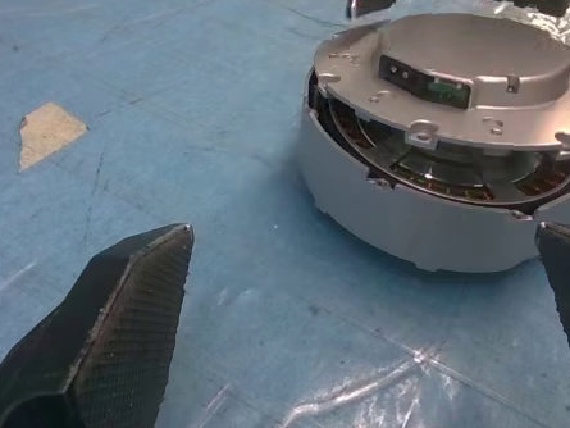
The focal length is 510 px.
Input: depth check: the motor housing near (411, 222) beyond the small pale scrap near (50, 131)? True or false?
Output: false
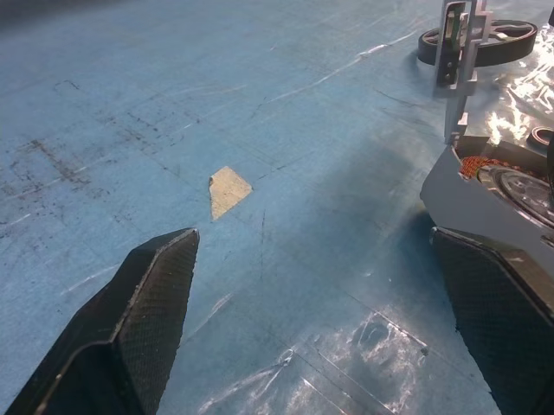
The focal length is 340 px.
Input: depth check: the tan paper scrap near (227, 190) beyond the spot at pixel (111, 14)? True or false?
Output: false
